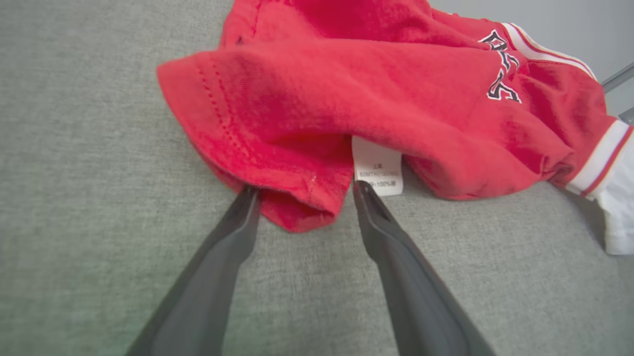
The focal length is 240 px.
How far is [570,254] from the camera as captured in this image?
0.15 metres

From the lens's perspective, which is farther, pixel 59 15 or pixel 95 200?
pixel 59 15

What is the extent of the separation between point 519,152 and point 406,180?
0.09m

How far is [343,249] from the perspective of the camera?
0.10m

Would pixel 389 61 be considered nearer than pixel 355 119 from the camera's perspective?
No

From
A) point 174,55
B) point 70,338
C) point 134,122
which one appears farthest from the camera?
point 174,55

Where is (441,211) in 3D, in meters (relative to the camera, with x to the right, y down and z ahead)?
(0.067, 0.021, 0.128)

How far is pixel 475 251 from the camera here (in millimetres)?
123

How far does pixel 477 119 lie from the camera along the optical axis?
17.0 centimetres

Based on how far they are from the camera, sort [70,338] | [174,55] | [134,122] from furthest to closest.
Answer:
1. [174,55]
2. [134,122]
3. [70,338]

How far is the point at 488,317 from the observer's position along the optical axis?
11.0cm

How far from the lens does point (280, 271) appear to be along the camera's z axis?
0.09m

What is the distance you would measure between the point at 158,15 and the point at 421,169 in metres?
0.17

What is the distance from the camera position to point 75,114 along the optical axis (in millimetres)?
96

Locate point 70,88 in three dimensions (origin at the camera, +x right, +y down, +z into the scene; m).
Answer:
(-0.107, -0.036, 0.100)

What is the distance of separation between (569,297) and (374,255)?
14.5 cm

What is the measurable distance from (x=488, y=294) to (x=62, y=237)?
0.581ft

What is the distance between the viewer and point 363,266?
10.2 cm

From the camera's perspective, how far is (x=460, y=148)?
111mm

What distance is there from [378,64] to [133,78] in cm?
11.5

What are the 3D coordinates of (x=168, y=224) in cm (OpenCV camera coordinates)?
(-5.3, 1.9, 8.7)
